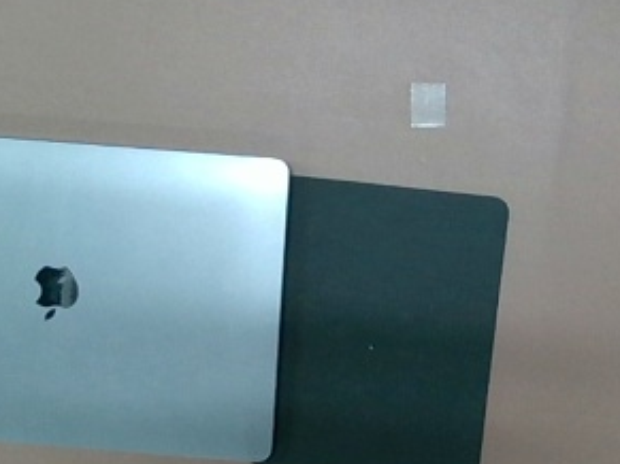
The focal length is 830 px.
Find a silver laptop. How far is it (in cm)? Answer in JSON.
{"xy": [47, 294], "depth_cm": 56.0}
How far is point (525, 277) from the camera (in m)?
0.572
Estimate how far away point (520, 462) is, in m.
0.580
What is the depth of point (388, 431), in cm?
57.7
